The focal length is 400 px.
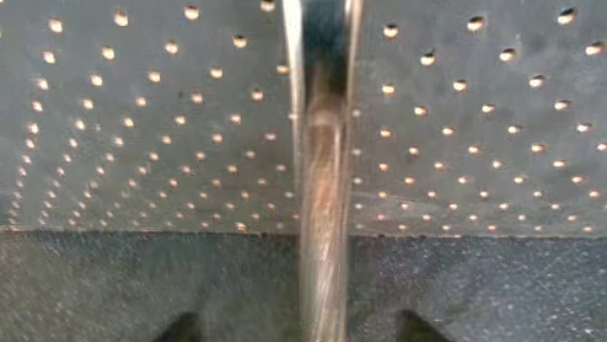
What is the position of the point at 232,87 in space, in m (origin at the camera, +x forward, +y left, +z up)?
(0.160, 0.028, 0.033)

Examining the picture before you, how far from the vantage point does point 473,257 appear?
245 mm

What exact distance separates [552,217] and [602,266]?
46mm

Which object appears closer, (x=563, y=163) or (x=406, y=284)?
(x=563, y=163)

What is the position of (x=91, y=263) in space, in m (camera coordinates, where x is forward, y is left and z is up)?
(0.281, 0.155, -0.068)

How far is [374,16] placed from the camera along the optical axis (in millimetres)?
129

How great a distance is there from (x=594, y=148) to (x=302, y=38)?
13.4cm

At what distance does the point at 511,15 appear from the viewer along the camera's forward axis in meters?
0.125

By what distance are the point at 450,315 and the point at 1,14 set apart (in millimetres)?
255

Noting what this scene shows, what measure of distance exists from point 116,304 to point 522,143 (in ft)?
0.857

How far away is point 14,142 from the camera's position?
20.4 cm

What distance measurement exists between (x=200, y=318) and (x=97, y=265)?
0.092 m

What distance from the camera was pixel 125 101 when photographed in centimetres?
17.1

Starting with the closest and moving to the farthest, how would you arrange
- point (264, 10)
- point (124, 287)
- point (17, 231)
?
point (264, 10) → point (124, 287) → point (17, 231)

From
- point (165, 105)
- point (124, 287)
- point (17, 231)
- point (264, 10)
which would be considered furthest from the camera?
point (17, 231)

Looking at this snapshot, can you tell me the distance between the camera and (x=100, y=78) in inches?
6.44

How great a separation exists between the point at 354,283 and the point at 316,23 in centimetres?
16.8

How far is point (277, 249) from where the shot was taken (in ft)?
0.872

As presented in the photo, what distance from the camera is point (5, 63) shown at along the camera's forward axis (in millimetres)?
158

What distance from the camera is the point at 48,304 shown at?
0.271m

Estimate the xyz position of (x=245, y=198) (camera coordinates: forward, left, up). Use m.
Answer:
(0.235, 0.035, -0.017)

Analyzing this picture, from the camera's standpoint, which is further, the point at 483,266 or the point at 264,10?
the point at 483,266
